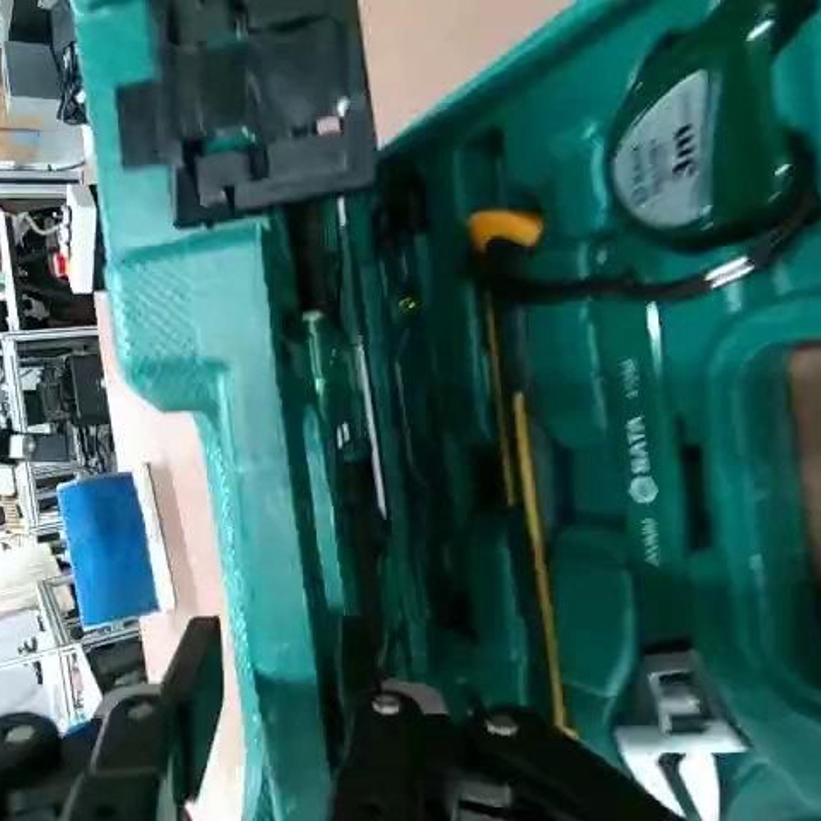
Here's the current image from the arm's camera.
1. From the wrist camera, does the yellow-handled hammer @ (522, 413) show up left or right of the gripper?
right
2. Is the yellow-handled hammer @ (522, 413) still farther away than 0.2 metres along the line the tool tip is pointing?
no
